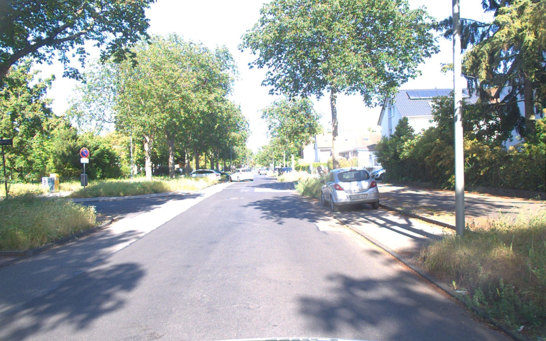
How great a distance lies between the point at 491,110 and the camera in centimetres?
2304

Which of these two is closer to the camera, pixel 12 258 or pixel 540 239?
pixel 540 239

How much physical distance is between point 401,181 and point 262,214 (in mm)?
17770

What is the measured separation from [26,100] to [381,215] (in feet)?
91.8

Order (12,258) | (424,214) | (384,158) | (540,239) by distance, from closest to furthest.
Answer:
(540,239) < (12,258) < (424,214) < (384,158)

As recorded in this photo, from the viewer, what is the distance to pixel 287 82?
22.2 m

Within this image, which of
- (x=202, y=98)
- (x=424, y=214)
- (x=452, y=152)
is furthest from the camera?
(x=202, y=98)

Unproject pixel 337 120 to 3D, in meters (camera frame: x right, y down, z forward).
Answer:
(3.03, -2.27, 23.18)

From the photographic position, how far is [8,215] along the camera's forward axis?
38.3 feet

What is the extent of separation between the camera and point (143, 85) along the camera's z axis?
27947 mm

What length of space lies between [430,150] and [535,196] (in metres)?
9.48

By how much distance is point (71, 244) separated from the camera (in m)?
10.4

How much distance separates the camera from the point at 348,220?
543 inches

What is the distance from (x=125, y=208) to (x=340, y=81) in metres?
10.5

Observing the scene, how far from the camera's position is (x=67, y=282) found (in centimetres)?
670

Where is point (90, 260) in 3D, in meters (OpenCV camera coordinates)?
(-3.35, 1.58, 8.23)

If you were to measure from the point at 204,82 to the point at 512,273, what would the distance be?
38.8 m

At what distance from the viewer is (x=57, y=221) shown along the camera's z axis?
1137 cm

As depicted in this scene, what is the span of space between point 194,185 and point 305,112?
19.9 meters

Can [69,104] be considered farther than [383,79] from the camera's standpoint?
Yes

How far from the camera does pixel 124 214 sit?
1714 cm

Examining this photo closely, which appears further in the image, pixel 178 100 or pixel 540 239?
pixel 178 100

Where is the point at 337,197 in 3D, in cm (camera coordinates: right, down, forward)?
(209, 100, 1601)
